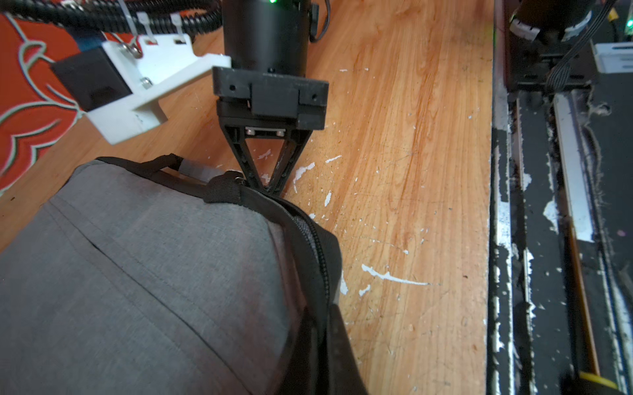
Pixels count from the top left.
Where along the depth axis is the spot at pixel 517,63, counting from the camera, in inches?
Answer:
roughly 9.6 in
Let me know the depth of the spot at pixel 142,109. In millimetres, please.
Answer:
roughly 146 mm
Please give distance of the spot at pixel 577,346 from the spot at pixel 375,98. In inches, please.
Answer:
roughly 10.3 in
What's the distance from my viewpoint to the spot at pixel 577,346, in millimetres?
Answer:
roughly 136 mm
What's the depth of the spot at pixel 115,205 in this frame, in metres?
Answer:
roughly 0.222 m
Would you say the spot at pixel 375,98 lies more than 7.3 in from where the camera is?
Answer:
yes
